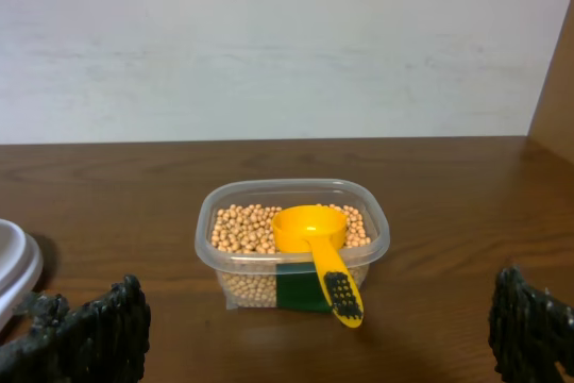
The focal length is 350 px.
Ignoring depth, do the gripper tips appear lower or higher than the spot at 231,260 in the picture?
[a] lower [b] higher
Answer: a
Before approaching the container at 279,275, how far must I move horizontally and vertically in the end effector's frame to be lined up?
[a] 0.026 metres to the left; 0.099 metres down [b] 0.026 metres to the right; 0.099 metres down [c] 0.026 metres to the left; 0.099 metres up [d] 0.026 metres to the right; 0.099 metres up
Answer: a
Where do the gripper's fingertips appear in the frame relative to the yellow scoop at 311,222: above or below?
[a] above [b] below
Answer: b
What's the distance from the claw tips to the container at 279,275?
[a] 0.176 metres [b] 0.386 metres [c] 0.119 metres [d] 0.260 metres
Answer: a
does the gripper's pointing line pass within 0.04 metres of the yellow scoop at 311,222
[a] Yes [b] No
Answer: b
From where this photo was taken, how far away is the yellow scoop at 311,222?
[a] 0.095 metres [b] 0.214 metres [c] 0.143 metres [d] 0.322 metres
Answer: d
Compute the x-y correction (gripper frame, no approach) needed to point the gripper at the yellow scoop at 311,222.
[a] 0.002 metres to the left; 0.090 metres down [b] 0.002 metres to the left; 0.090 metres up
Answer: a
